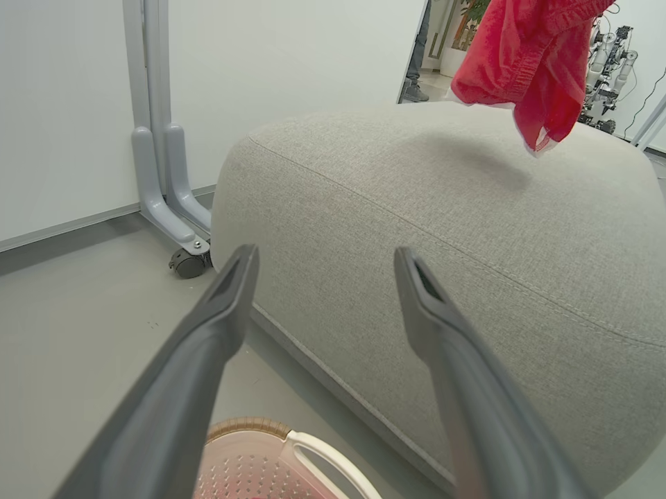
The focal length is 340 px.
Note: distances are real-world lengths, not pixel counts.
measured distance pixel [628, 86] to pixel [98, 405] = 404.4 cm.
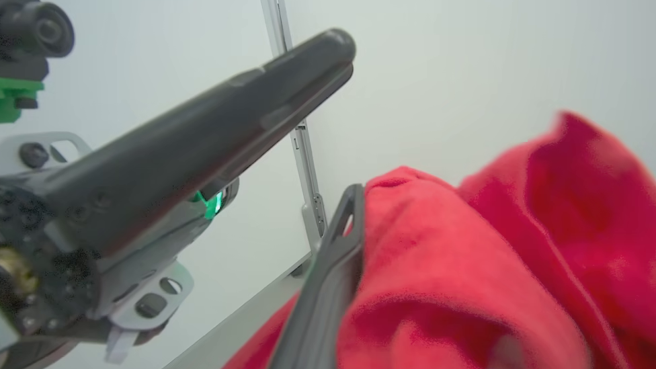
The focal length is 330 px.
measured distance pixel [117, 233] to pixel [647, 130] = 86.4 cm.
